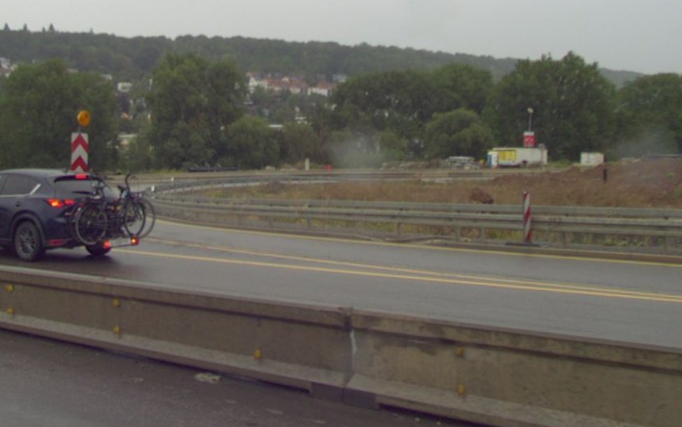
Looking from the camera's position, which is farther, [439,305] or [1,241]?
[1,241]

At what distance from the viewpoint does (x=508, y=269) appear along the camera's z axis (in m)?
14.2

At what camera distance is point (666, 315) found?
9.68 meters

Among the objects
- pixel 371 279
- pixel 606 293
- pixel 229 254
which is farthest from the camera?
pixel 229 254

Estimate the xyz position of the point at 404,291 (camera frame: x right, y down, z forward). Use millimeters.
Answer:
(780, 973, 10937)

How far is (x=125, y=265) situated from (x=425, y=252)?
21.6ft

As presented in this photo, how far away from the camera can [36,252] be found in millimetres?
13550

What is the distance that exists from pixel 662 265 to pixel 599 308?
643cm

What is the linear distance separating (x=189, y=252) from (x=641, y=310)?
29.4ft

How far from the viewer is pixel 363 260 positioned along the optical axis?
1522 cm

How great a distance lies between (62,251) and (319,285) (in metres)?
4.67

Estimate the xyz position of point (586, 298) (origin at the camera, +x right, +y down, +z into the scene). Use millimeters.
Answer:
(2953, 1002, 10715)

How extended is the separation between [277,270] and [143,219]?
2.40 m

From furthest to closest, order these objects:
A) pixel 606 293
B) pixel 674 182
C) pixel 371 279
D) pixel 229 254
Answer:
pixel 674 182, pixel 229 254, pixel 371 279, pixel 606 293

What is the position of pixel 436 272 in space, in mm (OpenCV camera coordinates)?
(1463, 895, 13424)

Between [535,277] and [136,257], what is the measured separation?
6.99m

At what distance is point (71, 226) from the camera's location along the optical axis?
1304 centimetres

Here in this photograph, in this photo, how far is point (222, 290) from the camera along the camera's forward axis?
10.8m

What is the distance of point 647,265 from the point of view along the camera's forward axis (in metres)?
15.4

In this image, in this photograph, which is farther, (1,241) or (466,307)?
(1,241)

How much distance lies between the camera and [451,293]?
10.8m

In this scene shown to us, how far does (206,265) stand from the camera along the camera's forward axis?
13865 mm

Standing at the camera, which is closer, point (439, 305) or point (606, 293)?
point (439, 305)
